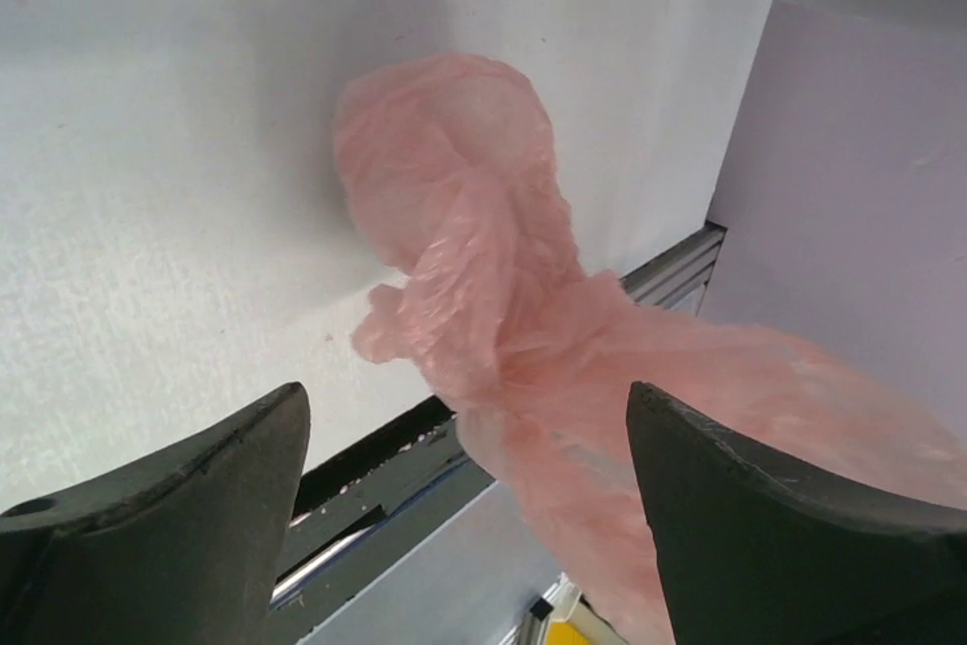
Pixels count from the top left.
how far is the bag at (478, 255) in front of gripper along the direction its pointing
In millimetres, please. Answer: 64
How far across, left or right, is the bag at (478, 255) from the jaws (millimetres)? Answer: 4 right
